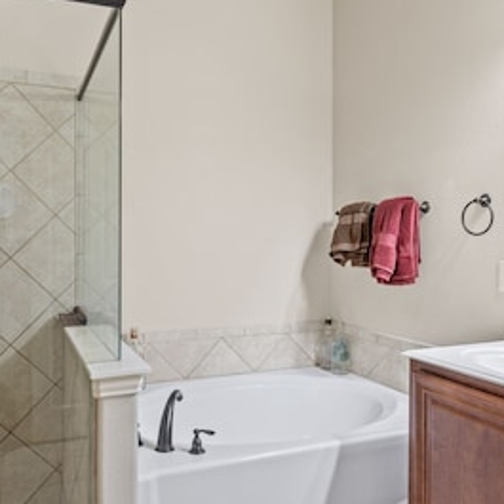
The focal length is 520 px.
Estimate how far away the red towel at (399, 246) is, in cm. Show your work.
Edge pixels: (397, 196), (394, 285)
Real size: about 38.6 cm
Size in the image = sqrt((397 - 394)^2 + (285 - 196)^2) = 89 px
Distance from the camera = focal length * real size / size in the image = 520 * 38.6 / 89 = 225.5 cm
